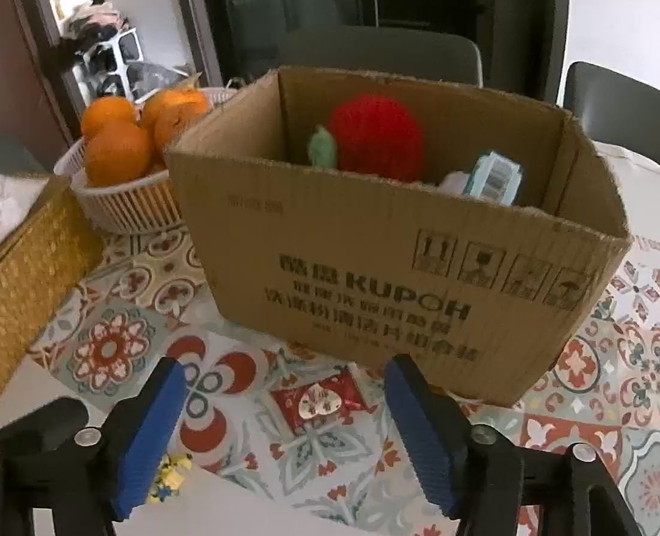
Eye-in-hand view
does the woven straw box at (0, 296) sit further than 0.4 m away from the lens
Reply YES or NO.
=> NO
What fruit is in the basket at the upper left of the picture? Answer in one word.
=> Oranges
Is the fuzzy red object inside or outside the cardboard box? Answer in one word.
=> Inside
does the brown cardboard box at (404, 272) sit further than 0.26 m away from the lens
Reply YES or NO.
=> NO
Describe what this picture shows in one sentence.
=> A gripper with two blue-padded fingers reaches towards a small red packet on a patterned tablecloth, in front of an open cardboard box holding a fuzzy red object and a pale blue and white packet, with a basket of oranges behind.
